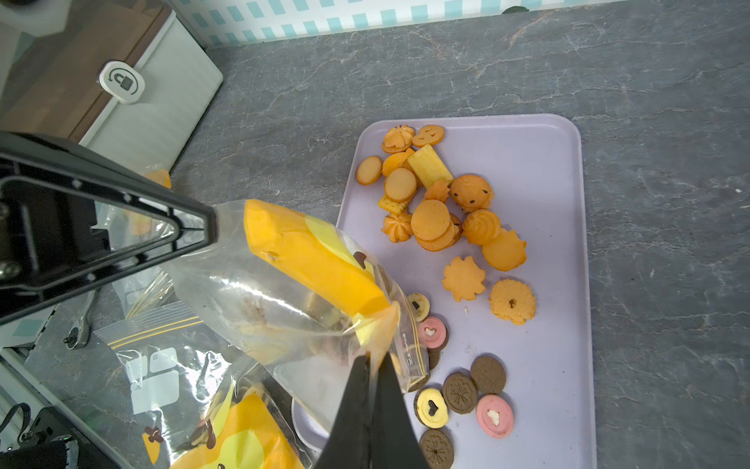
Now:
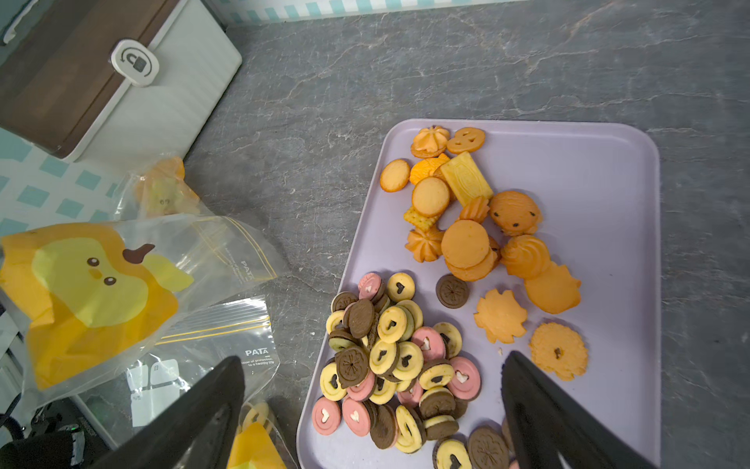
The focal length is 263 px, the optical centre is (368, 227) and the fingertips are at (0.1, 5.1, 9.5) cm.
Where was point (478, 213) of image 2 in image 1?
[440, 193]
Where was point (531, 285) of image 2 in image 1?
[487, 250]
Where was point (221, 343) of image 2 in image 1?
[217, 327]
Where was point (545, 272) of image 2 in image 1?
[497, 237]
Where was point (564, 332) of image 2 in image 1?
[516, 285]
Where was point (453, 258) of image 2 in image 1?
[421, 232]
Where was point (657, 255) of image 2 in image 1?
[583, 216]
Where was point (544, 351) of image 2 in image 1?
[501, 303]
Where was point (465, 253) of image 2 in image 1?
[431, 227]
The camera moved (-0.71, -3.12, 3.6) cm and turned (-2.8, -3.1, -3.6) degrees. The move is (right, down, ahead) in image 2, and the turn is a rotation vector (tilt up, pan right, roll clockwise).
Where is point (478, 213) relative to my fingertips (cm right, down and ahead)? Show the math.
Match in image 1: (440, 193)
Lens distortion: small, but non-square pixels can throw off triangulation
Depth by eye: about 25.3 cm
Right of the camera = (x - centre x) * depth / focal length = (478 - 368) * 25.3 / 263 = 10.6 cm
Down from the camera = (y - centre y) * depth / focal length = (213 - 227) * 25.3 / 263 = -1.3 cm
From the fingertips = (right, down, depth) - fingertips = (10.6, -1.3, 25.3) - (0.1, 5.1, 9.5) = (10.5, -6.4, 15.8) cm
Between the fingers? no
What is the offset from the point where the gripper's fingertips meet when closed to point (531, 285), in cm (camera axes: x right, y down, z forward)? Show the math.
Match in image 1: (487, 250)
Lens distortion: small
With the camera's turn undone = (487, 250) rotated by (2.8, 3.1, 3.6) degrees = (503, 246)
Parallax in y = 246 - 285 = -39 px
Pixels from centre = 246 - 227 = 19 px
Depth = (focal length * move down - pixels from centre * move ahead) / parallax = (263 * (-3.12) - 19 * 3.6) / (-39) = (-820.56 - 68.4) / (-39) = -888.96 / (-39) = 22.8 cm
Right of the camera: about 14.2 cm
Down from the camera: about 4.7 cm
From the fingertips = (right, down, depth) - fingertips = (14.2, 4.7, 22.8) - (0.1, 5.1, 9.5) = (14.1, -0.4, 13.3) cm
Between the fingers? no
